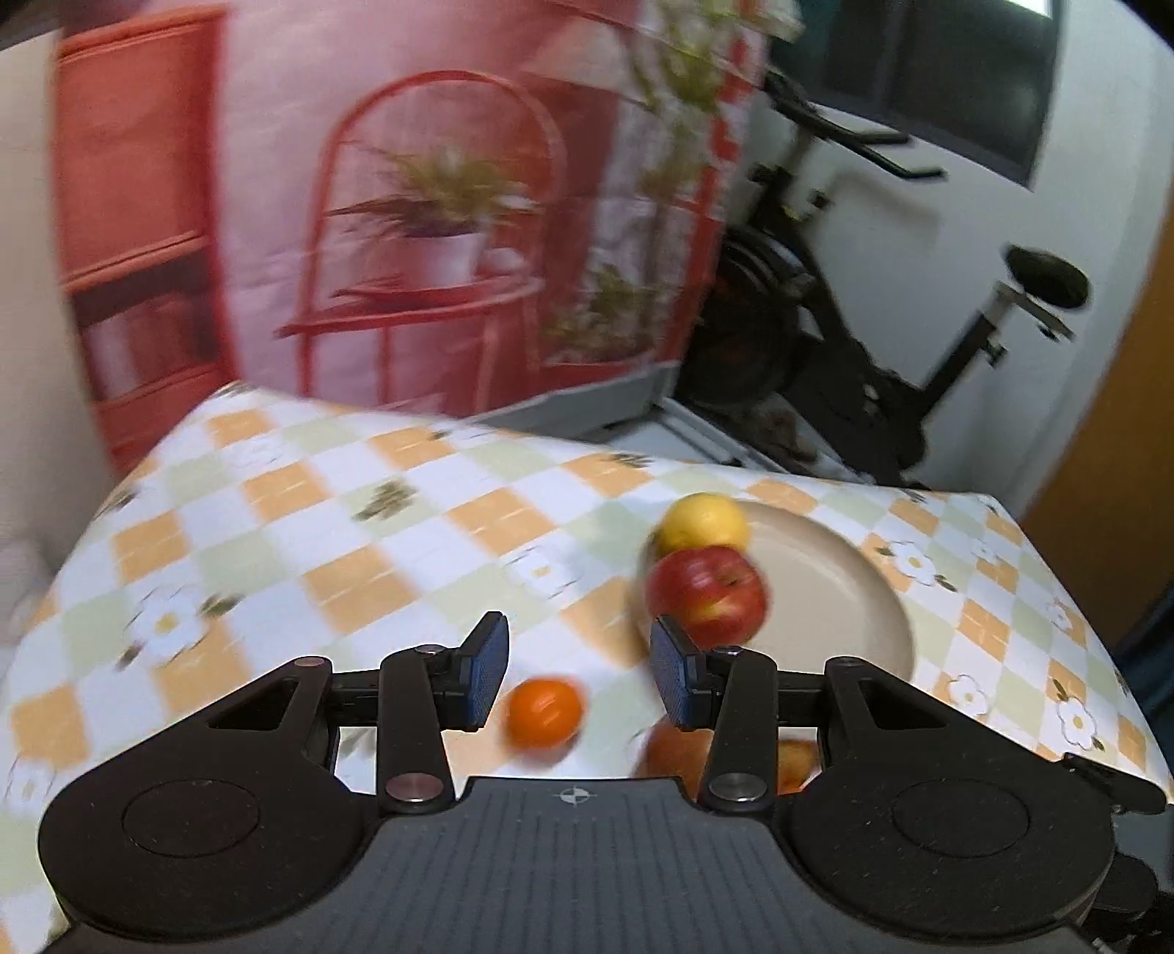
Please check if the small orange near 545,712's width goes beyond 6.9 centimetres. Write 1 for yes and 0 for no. 0
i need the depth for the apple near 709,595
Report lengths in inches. About 10.8 inches from the camera.
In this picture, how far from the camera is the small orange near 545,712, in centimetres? Estimated at 24.0 centimetres.
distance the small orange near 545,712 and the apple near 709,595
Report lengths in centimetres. Best guess: 10.2 centimetres.
